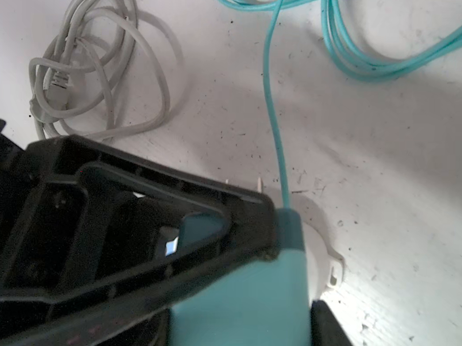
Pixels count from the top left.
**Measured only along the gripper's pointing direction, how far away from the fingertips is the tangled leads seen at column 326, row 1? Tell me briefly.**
Approx. 5.5 inches.

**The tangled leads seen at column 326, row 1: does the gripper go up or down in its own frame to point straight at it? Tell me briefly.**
Shift up.

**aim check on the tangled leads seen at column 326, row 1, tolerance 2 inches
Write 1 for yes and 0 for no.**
0

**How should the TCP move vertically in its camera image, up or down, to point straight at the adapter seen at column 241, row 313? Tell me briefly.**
Up, toward the adapter seen at column 241, row 313.

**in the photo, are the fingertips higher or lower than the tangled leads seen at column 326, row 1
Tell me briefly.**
In the photo, the fingertips appear lower than the tangled leads seen at column 326, row 1.

